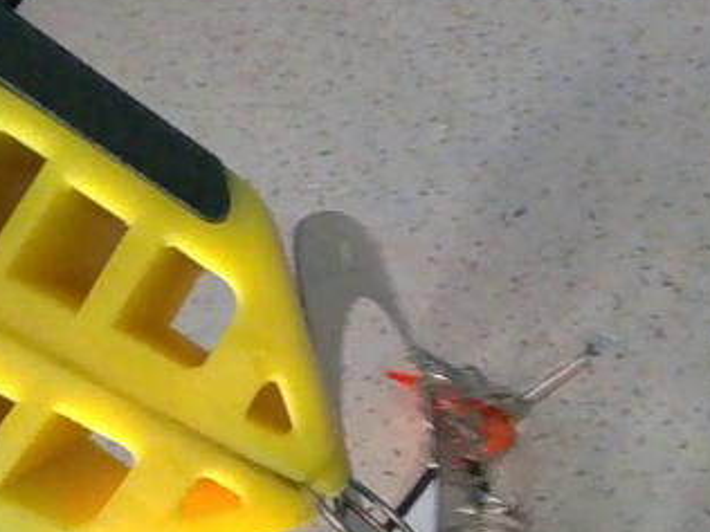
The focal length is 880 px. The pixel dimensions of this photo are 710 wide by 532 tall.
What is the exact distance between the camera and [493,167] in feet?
1.151

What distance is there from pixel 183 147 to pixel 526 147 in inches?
11.05

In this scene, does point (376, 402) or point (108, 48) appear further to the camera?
point (108, 48)

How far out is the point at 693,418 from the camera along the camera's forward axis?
0.272 meters

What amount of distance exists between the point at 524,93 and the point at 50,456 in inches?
12.07

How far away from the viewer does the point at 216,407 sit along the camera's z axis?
0.091m

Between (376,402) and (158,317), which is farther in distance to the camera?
(376,402)

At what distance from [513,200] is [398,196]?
0.048 meters

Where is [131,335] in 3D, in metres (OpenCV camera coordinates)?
(-0.022, 0.007, 0.087)

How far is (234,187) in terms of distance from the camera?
8.8 centimetres

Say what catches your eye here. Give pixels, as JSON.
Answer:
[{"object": "keyring", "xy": [365, 515]}]

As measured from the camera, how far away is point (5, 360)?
0.083 m

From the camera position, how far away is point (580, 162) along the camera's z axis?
0.338 metres

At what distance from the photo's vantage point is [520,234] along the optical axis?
0.329 metres

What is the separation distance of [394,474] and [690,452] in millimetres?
94

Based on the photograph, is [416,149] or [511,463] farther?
[416,149]

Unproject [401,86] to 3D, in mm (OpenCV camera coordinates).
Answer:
(20, -80, 392)

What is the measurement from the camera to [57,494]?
0.090 m
